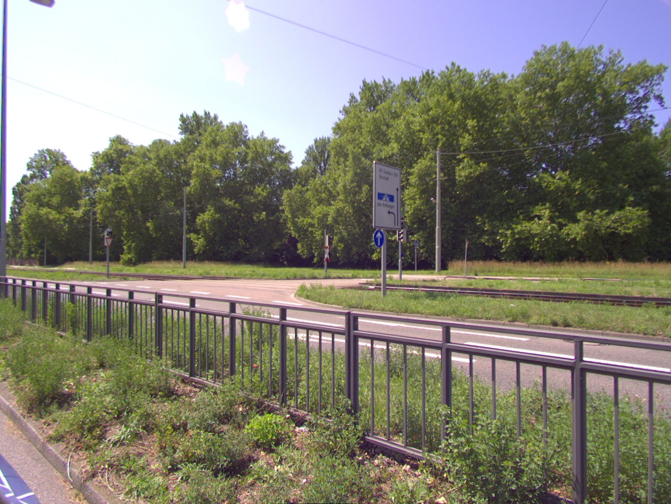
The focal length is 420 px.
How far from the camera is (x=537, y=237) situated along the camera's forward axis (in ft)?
123

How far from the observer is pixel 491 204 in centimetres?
4148

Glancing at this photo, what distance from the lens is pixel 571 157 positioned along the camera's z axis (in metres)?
40.6

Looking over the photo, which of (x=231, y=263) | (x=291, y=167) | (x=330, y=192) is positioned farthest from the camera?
(x=291, y=167)

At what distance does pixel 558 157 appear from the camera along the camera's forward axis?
1649 inches

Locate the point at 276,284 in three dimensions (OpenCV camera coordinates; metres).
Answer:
(-3.62, 1.96, 25.77)

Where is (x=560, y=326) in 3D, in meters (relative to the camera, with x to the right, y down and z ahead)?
(5.05, 1.61, 9.56)

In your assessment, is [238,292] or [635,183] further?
[635,183]

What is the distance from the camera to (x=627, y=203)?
1503 inches

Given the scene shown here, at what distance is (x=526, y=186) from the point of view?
46240 mm

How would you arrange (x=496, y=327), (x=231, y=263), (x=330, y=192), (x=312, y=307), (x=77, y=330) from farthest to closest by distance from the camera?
1. (x=231, y=263)
2. (x=330, y=192)
3. (x=312, y=307)
4. (x=496, y=327)
5. (x=77, y=330)

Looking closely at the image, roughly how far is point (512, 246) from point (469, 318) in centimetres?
2999

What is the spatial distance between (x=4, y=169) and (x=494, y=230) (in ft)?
121

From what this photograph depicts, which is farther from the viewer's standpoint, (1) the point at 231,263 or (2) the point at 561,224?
(1) the point at 231,263

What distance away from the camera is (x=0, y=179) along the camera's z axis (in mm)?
11045

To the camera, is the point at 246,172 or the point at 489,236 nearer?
the point at 489,236

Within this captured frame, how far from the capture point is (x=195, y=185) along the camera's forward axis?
214 ft

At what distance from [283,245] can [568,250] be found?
46952 mm

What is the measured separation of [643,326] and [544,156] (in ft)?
126

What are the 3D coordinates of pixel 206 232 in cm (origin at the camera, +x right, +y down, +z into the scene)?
(-1943, -289, 6246)

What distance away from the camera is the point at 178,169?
69960 mm

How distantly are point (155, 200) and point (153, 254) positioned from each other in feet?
27.7

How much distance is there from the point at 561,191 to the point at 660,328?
34.8 m
